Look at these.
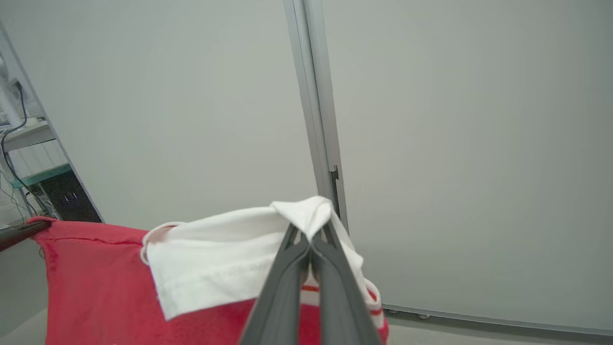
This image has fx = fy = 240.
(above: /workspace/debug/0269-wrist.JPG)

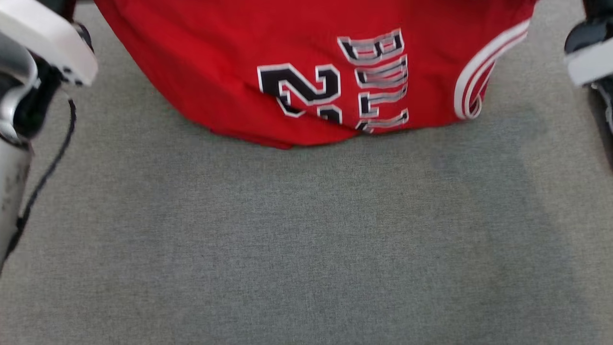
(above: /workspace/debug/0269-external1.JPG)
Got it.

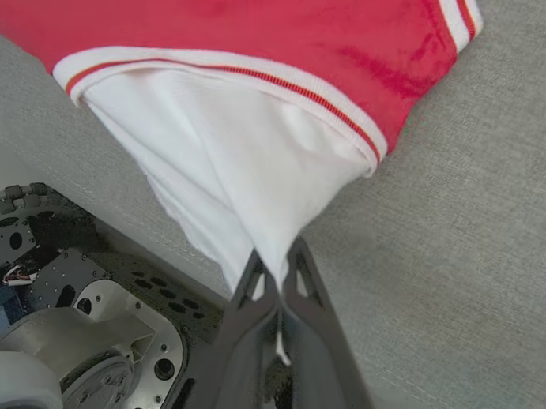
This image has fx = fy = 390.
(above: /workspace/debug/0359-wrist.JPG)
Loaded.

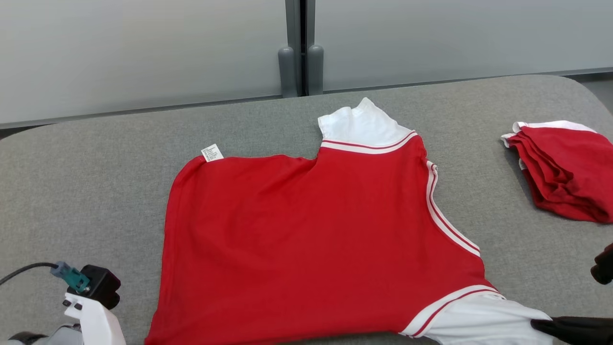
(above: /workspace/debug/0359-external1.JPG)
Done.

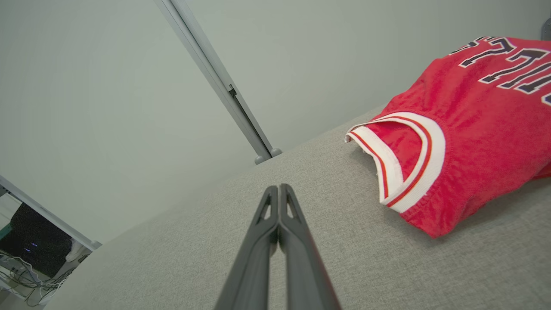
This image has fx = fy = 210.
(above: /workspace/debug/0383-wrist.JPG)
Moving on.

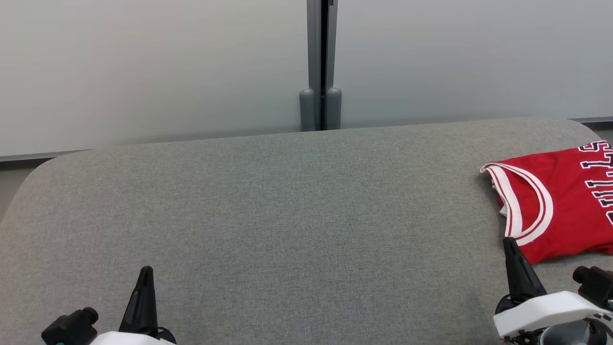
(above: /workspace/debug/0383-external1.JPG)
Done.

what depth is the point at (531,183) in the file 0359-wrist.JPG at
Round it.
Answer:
0.16 metres
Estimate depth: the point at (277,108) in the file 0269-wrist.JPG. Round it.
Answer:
0.52 metres
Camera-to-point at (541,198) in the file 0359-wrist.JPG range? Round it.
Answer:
0.16 metres
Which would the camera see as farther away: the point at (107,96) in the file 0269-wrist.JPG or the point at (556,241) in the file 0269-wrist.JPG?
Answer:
the point at (107,96) in the file 0269-wrist.JPG
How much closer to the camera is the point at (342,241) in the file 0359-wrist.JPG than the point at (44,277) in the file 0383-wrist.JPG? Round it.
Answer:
1.24 metres
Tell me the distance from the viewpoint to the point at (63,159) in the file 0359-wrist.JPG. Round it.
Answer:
0.24 metres
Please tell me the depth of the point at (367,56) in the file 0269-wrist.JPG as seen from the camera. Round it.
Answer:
0.43 metres
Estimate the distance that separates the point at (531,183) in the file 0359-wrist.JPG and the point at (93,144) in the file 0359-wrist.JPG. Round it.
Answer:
0.23 metres
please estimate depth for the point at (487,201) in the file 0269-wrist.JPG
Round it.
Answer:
0.43 metres
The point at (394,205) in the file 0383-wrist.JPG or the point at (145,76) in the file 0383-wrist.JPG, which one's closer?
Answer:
the point at (394,205) in the file 0383-wrist.JPG
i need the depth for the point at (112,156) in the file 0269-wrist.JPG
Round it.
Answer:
0.80 metres
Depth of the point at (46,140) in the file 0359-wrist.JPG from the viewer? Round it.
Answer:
0.24 metres
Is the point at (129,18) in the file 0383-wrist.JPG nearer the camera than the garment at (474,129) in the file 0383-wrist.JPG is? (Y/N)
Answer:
N
